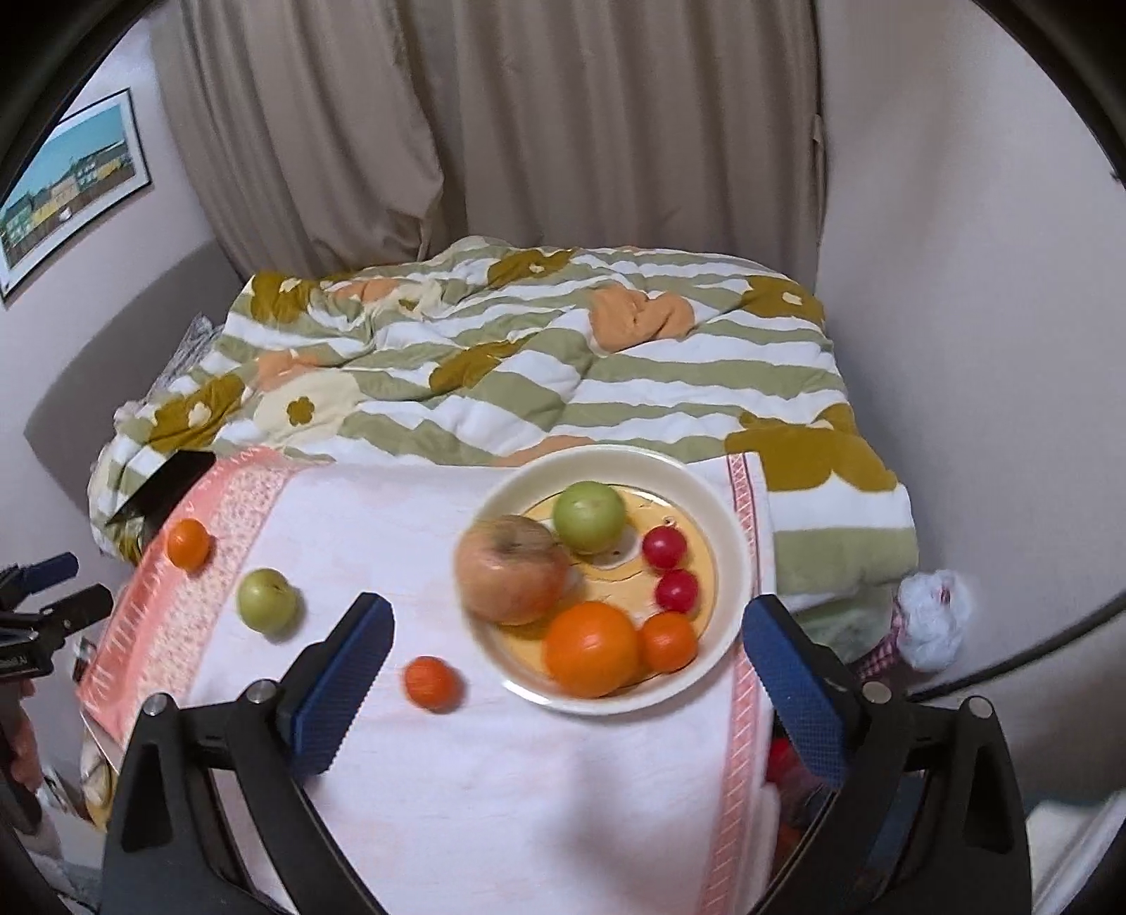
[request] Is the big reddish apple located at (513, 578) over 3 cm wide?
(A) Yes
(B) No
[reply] (A) Yes
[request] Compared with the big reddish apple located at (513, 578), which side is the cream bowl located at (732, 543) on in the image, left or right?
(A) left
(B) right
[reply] (B) right
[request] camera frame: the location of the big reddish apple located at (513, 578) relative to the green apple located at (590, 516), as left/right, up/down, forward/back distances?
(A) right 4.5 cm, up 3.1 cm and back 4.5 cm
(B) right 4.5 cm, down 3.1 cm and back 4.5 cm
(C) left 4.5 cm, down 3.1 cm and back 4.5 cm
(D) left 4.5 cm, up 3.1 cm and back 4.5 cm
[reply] (C) left 4.5 cm, down 3.1 cm and back 4.5 cm
